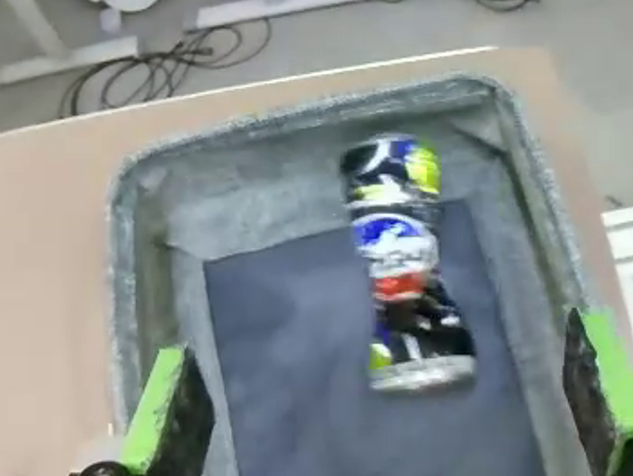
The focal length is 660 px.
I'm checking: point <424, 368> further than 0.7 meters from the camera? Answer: No.
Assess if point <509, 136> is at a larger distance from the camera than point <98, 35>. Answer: No.
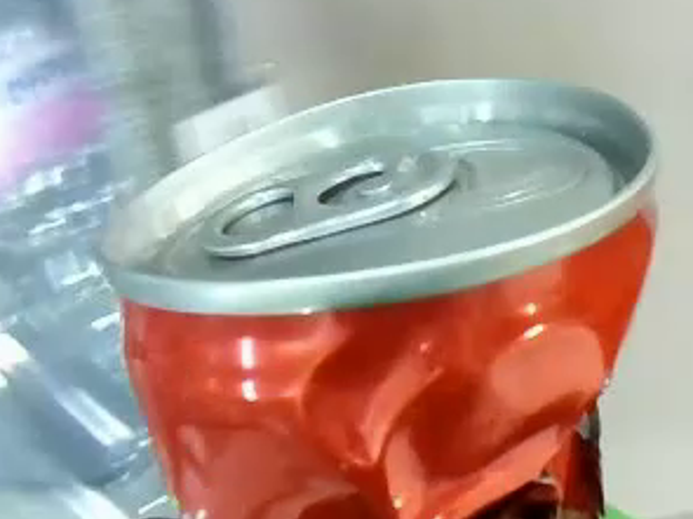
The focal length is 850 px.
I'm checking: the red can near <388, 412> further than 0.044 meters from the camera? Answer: Yes.
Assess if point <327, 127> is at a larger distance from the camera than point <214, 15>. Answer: No.
